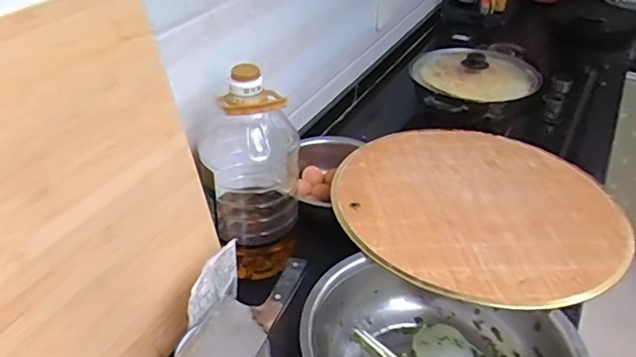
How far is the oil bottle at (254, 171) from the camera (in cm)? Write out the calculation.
Edge pixels: (248, 63), (248, 280)
Actual span: about 35.2 cm
Span in pixels = 280 - 63 = 217 px
Focal length: about 520 px
Distance = focal length * actual span / span in pixels = 520 * 35.2 / 217 = 84.4 cm
